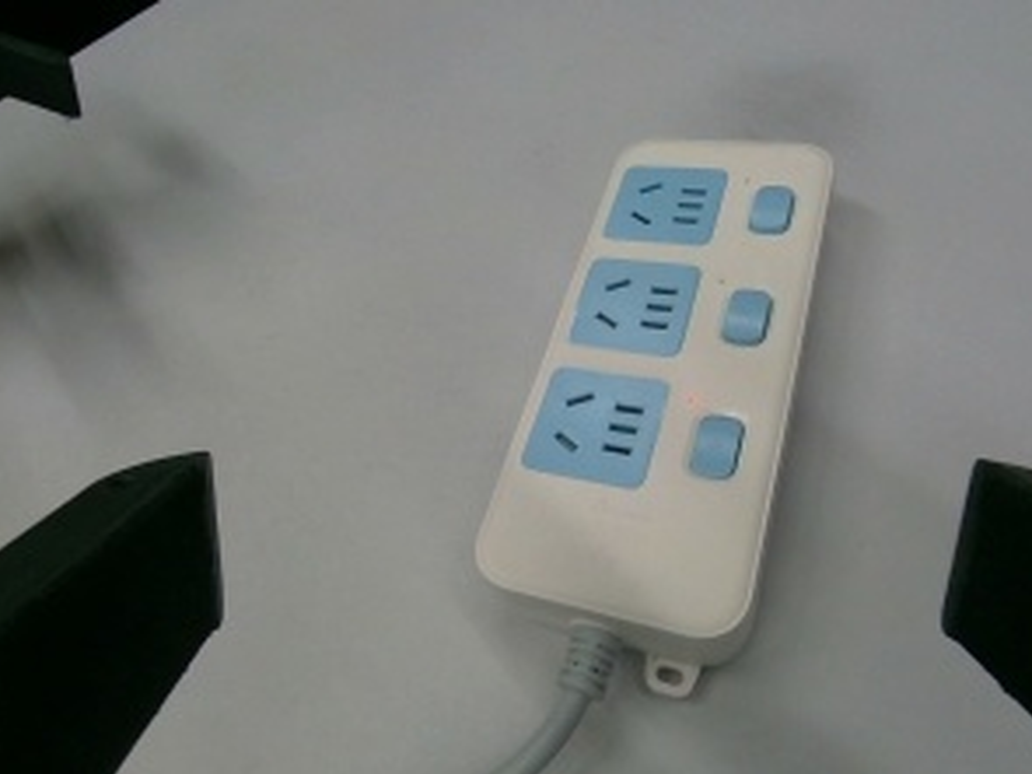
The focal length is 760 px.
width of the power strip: 70 mm
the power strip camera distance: 193 mm
